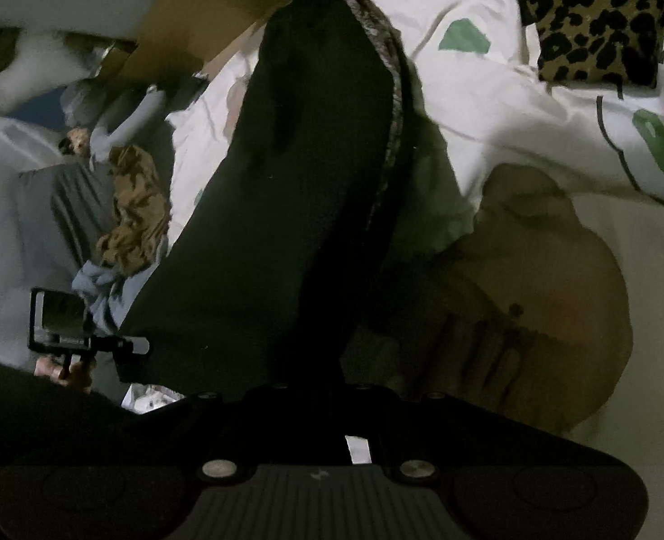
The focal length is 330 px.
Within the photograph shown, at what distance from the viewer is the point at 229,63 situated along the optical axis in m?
0.583

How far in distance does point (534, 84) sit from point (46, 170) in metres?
1.181

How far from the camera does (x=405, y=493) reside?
4.8cm

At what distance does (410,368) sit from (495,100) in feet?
0.725

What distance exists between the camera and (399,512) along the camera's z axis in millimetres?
43

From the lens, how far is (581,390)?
158 mm

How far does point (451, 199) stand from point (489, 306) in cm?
8.5

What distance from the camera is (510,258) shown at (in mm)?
211

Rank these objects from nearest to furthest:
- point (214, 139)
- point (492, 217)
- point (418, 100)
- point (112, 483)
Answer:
1. point (112, 483)
2. point (492, 217)
3. point (418, 100)
4. point (214, 139)

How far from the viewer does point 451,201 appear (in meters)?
0.243

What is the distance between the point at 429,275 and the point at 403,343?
0.059 metres

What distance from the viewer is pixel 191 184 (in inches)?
25.35

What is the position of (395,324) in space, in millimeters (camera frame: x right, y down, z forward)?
(53, 45, 275)

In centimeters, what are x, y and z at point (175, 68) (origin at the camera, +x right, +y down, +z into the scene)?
(-43.6, -58.0, 75.8)

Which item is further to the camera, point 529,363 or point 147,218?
point 147,218

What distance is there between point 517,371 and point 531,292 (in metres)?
0.054

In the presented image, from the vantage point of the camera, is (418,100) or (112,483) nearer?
(112,483)

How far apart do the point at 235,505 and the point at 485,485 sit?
0.044 meters

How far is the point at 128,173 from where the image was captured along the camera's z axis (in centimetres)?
72.1

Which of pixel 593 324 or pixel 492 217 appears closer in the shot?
pixel 593 324

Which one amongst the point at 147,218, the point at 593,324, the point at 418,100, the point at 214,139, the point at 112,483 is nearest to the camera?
the point at 112,483

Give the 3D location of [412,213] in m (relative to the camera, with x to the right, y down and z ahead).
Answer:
(0.065, -0.046, 0.265)

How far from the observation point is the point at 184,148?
674 millimetres
